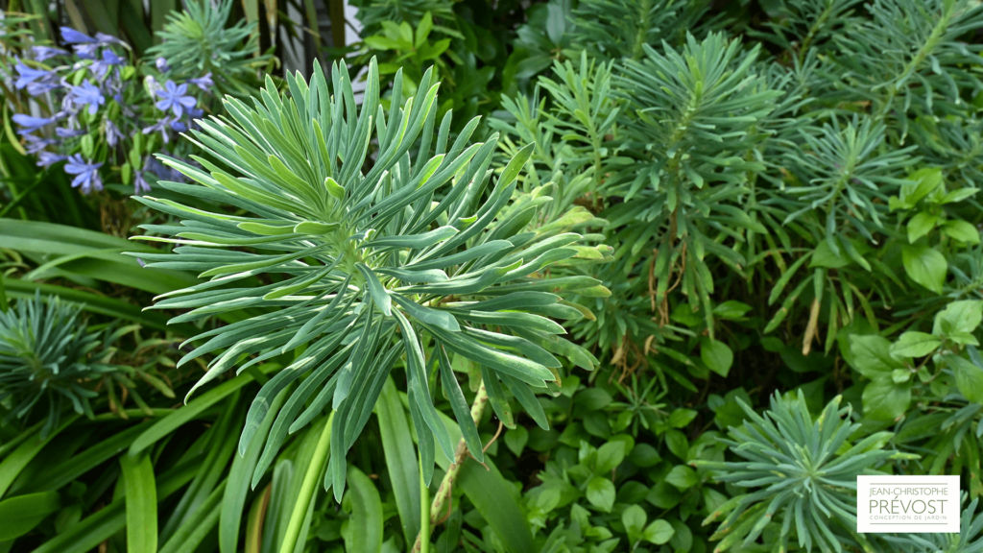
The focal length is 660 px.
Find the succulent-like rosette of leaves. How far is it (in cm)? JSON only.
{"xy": [368, 262], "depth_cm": 32.7}
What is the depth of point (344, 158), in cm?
30.7
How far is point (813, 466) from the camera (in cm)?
47.0
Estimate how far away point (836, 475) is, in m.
0.474
